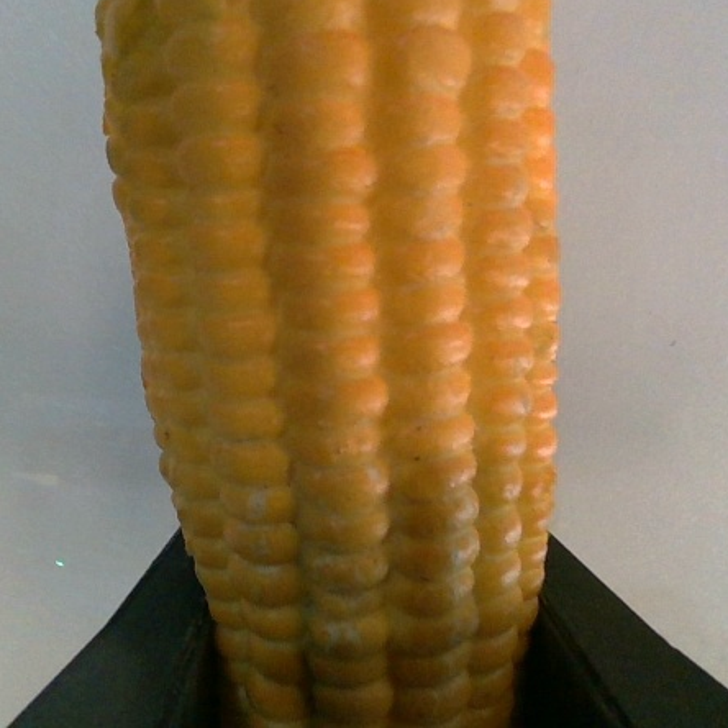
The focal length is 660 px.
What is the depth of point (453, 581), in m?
0.06
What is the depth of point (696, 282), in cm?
14.9
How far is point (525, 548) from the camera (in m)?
0.07
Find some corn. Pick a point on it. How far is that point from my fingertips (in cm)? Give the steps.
Where the fingertips would meet: at (353, 489), depth ~ 10.0 cm
Corn: at (328, 120), depth ~ 5.4 cm
Forward = object depth - fingertip depth = 5.4 - 10.0 = -4.6 cm
Right of the fingertips ~ -0.6 cm
Down from the fingertips ~ -4.1 cm
Distance = sqrt(forward**2 + right**2 + down**2) = sqrt((-4.6)**2 + (-0.6)**2 + (-4.1)**2) = 6.2 cm
